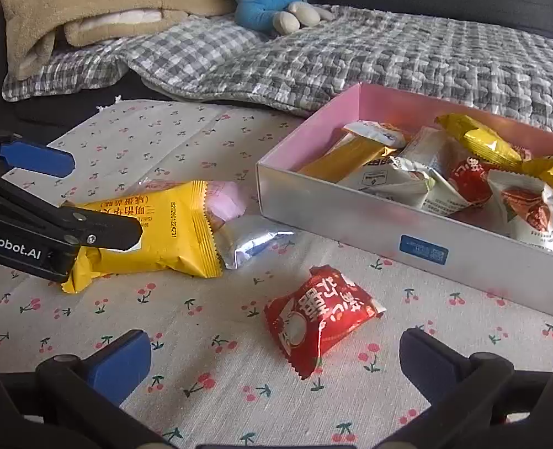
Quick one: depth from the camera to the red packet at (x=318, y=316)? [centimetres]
roughly 19.5 cm
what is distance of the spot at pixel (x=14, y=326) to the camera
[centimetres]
roughly 23.9 cm
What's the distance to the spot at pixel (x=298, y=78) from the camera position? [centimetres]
roughly 47.5 cm
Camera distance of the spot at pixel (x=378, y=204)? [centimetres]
roughly 25.0 cm
